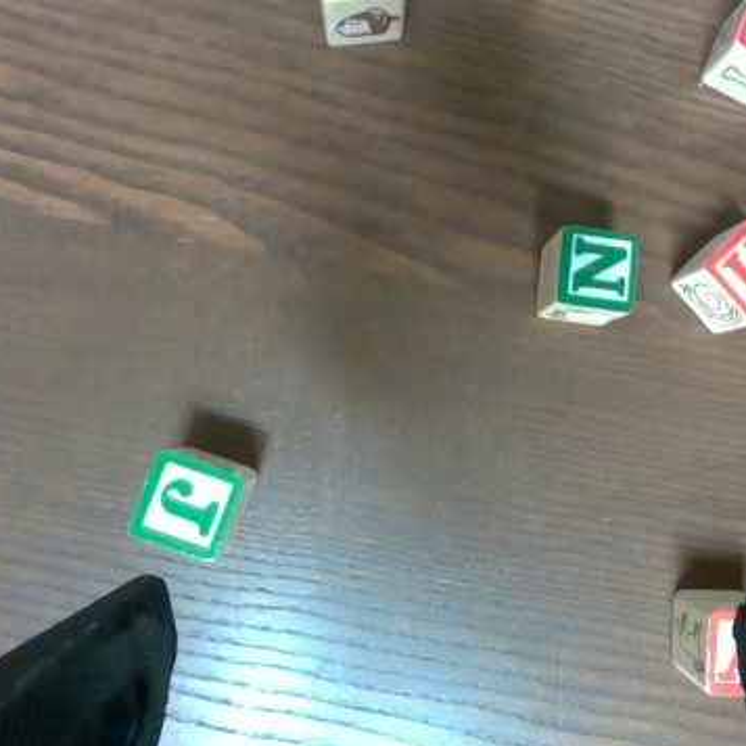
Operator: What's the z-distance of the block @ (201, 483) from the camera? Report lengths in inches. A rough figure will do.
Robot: 9 in
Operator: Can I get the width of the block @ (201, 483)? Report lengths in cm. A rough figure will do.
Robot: 3 cm
